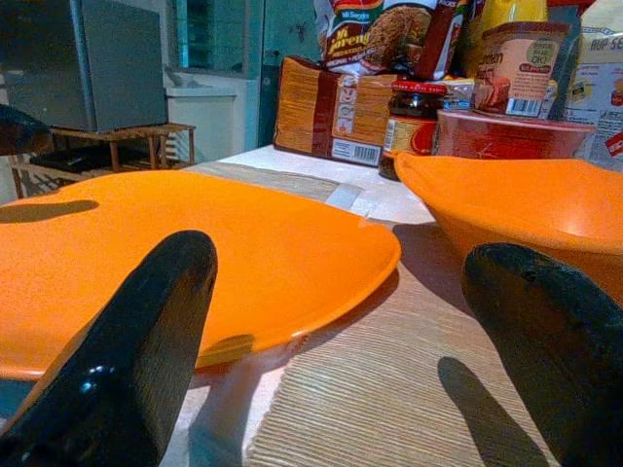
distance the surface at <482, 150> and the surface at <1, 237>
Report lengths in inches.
13.2 in

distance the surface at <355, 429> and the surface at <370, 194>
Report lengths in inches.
11.5 in

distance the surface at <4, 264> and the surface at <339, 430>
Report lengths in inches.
6.5 in

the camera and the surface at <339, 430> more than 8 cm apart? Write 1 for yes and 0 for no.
1

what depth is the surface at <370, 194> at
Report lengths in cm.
39.3 cm

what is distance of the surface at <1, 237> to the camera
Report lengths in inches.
7.9 in

